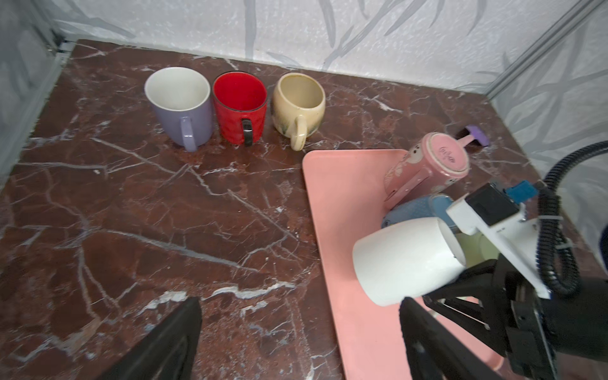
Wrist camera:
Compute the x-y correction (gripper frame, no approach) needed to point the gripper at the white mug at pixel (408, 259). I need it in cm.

11.8 right, 8.0 down

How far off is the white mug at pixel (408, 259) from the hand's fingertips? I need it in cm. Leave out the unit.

18.2

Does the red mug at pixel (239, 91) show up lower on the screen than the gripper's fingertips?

No.

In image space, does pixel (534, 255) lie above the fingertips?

Yes.

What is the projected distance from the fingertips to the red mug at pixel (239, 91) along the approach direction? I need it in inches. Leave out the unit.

14.1

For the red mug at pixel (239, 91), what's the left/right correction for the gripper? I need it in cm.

10.9 left

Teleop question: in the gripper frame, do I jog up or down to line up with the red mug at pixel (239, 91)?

up

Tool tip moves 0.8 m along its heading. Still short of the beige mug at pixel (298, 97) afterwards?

No.

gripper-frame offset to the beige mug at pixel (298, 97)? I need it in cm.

0.3 left, 5.1 up, 39.1 forward

